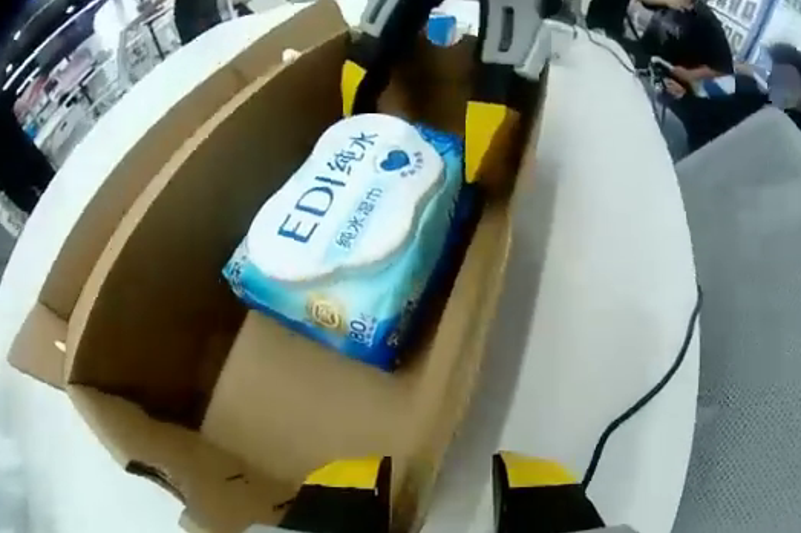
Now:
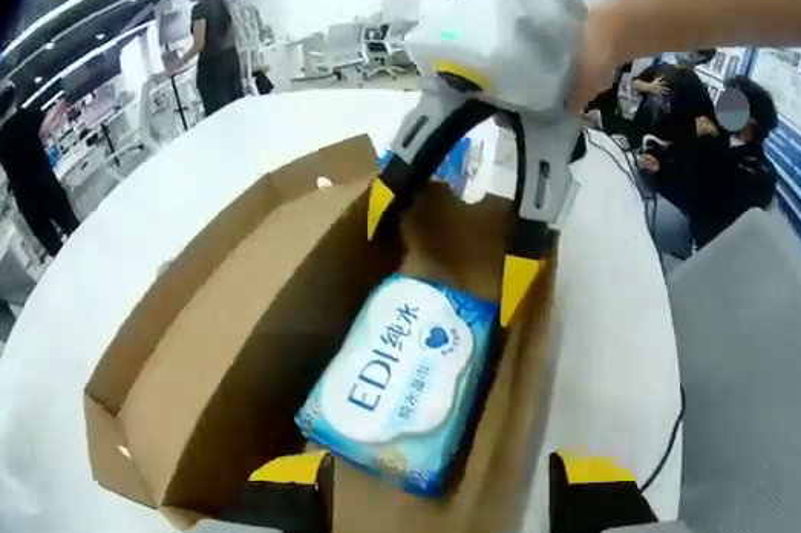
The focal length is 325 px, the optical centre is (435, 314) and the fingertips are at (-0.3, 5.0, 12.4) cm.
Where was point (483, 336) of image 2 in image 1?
[455, 168]
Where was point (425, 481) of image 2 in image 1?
[371, 337]
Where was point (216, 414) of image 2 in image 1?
[139, 279]
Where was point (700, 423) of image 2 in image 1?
[718, 324]
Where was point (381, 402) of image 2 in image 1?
[317, 231]
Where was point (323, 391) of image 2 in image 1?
[253, 229]
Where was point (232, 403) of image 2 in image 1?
[159, 265]
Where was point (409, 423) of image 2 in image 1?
[351, 253]
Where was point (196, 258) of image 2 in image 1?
[154, 145]
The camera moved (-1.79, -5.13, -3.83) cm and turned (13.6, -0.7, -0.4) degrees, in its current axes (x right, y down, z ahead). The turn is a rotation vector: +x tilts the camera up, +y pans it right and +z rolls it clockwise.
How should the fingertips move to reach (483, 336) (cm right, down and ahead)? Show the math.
Same point in image 1: (455, 168)
Lens distortion: too large to triangulate
Depth: about 20.2 cm
Right of the camera = (x - centre x) * depth / focal length = (483 - 435) * 20.2 / 325 = 3.0 cm
Down from the camera = (y - centre y) * depth / focal length = (336 - 314) * 20.2 / 325 = 1.4 cm
From the fingertips = (right, down, depth) - fingertips = (3.0, 1.4, 20.2) - (-0.3, 5.0, 12.4) = (3.3, -3.6, 7.8) cm
Would closing now pinch that exact spot? no
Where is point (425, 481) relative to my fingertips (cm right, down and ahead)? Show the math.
Same point in image 1: (371, 337)
Lens distortion: too large to triangulate
Depth: about 15.5 cm
Right of the camera: about -0.5 cm
Down from the camera: about 8.8 cm
From the fingertips = (right, down, depth) - fingertips = (-0.5, 8.8, 15.5) - (-0.3, 5.0, 12.4) = (-0.2, 3.8, 3.1) cm
Would closing now pinch that exact spot? no
